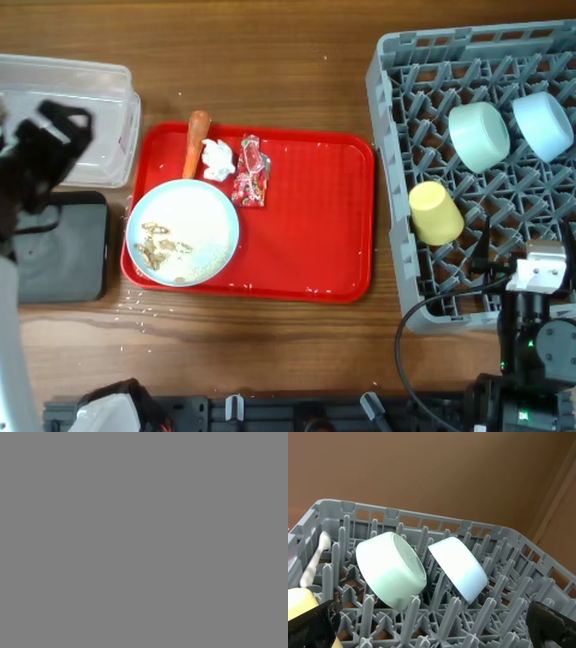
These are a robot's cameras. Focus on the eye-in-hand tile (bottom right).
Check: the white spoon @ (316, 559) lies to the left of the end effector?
yes

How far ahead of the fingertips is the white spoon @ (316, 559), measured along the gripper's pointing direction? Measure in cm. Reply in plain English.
Along the tool axis, the white spoon @ (316, 559) sits beyond the tool tip by 22.1 cm.

